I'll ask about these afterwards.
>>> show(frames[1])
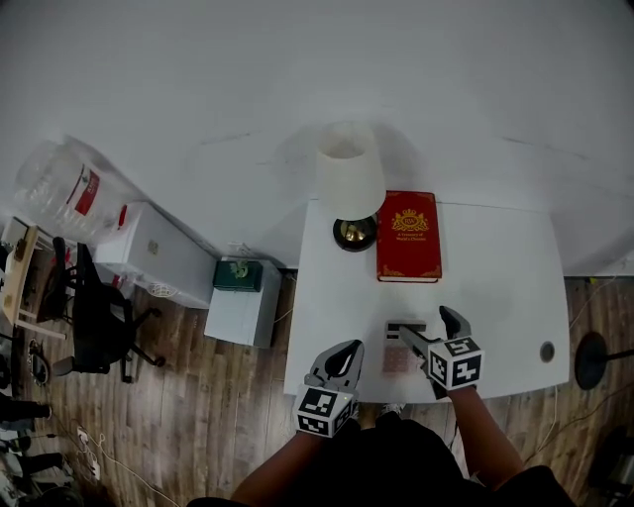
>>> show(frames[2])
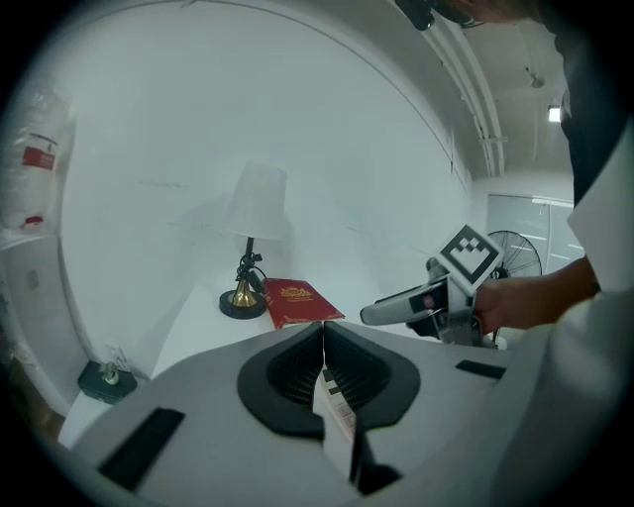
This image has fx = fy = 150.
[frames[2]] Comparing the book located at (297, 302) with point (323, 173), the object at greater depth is point (323, 173).
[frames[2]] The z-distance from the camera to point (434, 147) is 94.8 cm.
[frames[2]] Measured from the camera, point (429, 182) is 94.8 cm away.
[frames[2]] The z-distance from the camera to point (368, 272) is 76.1 cm.
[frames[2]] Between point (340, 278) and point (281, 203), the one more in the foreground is point (281, 203).
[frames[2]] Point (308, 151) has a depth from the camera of 51.1 cm.
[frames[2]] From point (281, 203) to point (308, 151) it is 31.3 cm.
